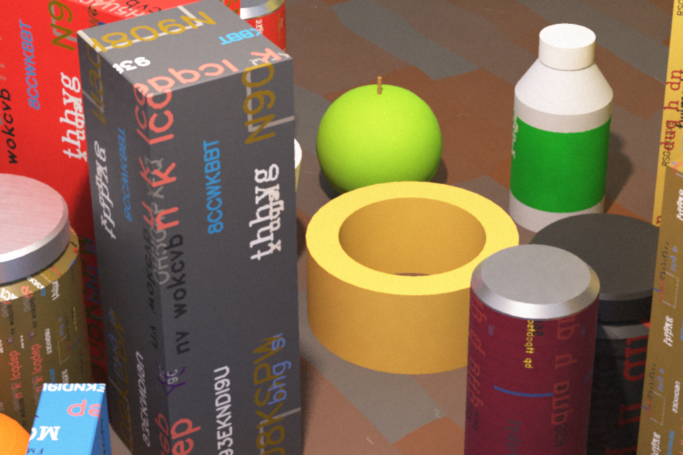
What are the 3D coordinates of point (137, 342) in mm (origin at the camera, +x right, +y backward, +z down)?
(-90, -812, 51)

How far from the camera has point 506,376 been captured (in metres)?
0.750

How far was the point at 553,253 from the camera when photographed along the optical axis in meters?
0.764

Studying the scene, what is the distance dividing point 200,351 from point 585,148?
0.299 m

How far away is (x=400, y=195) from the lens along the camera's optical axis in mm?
971

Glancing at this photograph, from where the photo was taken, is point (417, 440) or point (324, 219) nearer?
point (417, 440)

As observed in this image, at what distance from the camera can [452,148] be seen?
111.1 cm

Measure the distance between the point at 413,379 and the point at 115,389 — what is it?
15.2 cm

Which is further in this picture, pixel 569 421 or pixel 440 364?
pixel 440 364

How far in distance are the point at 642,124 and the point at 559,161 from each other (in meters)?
0.153

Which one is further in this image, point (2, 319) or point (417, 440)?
point (417, 440)

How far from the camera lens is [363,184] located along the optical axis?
3.352 ft

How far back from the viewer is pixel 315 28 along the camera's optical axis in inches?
49.35

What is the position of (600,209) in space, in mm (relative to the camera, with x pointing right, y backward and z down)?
(147, -1034, -10)

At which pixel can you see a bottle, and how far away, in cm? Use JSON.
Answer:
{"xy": [560, 131], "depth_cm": 99.2}

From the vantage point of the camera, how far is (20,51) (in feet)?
2.773

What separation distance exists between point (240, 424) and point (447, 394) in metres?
0.124

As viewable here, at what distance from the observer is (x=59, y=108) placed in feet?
2.781
